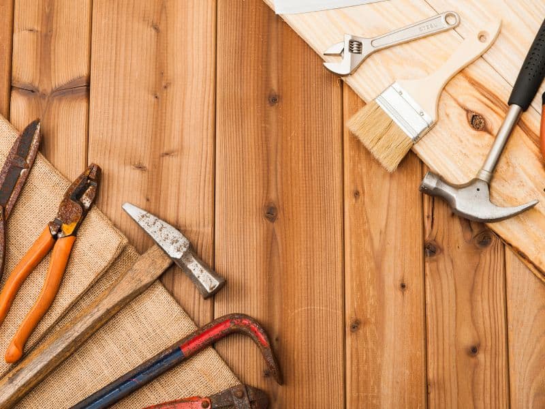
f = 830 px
- the paintbrush width (real): 0.064m
- physical length of the paintbrush: 0.203m
- larger by longest dimension, the wooden paintbrush handle at column 451, row 69 vs the orange plastic grip at column 42, row 298: the orange plastic grip
